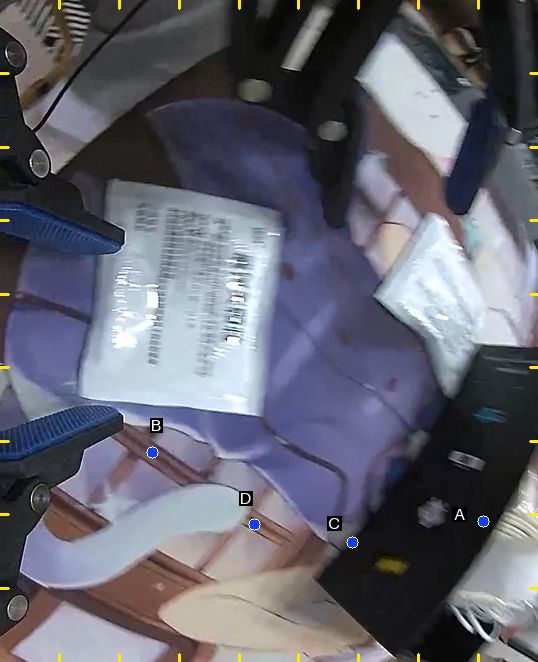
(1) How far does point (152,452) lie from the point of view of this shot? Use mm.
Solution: Around 141 mm.
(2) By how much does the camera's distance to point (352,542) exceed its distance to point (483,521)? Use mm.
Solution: Around 41 mm.
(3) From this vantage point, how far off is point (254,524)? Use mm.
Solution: Around 161 mm.
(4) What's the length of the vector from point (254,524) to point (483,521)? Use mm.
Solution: Around 108 mm.
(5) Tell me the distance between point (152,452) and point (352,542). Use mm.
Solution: Around 121 mm.
